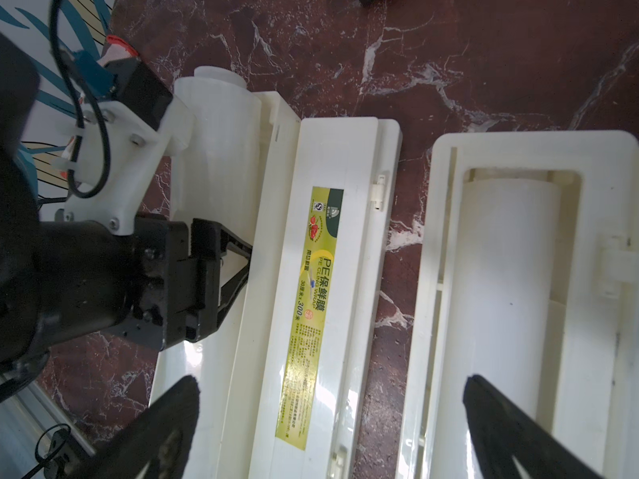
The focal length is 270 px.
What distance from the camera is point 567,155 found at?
131 mm

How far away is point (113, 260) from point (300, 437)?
19.6 centimetres

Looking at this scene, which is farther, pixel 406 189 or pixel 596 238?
pixel 406 189

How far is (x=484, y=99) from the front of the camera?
0.216 m

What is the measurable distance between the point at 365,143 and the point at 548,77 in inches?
5.76

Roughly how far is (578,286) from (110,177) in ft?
0.825

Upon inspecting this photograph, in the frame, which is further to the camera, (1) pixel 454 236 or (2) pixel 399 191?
(2) pixel 399 191

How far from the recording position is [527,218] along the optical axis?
0.146 metres

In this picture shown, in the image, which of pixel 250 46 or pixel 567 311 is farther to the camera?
pixel 250 46

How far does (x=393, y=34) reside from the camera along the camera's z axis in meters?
0.251

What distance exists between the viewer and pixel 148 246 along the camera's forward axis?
15.0 centimetres

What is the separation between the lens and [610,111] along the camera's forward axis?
18.3 centimetres

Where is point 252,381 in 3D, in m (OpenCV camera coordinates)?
(-0.062, 0.123, 0.254)

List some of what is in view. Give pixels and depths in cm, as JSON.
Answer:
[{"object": "smooth white roll", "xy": [222, 124], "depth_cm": 21.0}]

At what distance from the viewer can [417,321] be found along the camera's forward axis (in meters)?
0.158

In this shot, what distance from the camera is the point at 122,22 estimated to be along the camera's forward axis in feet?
1.424

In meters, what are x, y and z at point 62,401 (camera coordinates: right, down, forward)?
(-0.399, 0.235, 0.437)

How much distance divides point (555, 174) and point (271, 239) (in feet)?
0.661
